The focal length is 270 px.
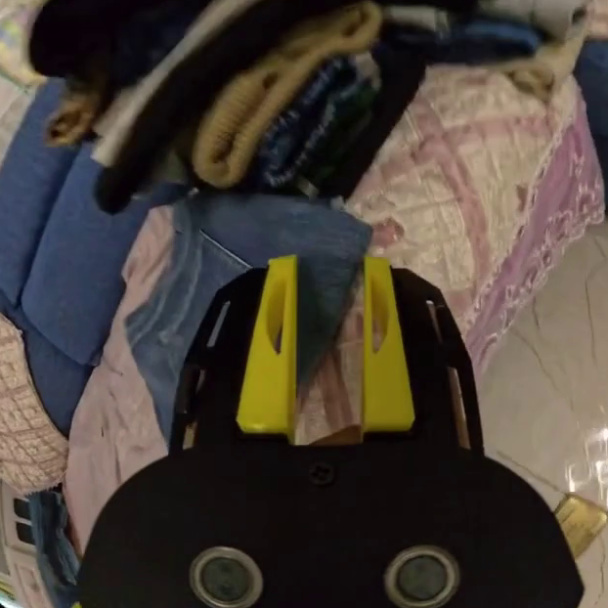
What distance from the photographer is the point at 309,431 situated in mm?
290

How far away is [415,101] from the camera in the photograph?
29.7cm

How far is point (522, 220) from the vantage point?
258 mm

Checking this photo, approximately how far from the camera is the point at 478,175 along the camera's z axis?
24.7 centimetres

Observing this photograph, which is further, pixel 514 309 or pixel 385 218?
pixel 514 309

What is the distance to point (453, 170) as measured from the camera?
25.8 cm

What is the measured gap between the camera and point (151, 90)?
19.6 centimetres

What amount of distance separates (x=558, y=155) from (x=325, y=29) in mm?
360

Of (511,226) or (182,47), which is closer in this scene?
(182,47)

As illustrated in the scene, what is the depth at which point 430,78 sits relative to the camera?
0.293 m

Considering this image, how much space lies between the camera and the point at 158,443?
40.0 cm

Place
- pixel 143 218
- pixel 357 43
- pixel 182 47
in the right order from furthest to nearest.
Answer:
pixel 143 218 > pixel 357 43 > pixel 182 47

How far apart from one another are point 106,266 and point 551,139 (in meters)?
1.081

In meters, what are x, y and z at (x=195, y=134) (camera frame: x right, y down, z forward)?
(-0.121, -0.172, 0.245)

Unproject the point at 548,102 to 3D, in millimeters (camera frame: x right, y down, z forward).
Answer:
(333, -270, 208)

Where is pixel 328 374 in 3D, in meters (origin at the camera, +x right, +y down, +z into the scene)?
(0.025, 0.075, 0.289)

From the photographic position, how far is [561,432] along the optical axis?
0.525m

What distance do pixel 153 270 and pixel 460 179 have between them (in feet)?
2.385

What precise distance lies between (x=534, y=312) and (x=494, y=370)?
22.3cm

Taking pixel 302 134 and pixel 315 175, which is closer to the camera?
pixel 302 134

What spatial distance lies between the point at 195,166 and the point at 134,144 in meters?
0.070

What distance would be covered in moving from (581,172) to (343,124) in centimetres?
39.4

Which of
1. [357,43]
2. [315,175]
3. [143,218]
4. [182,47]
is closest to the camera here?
[182,47]
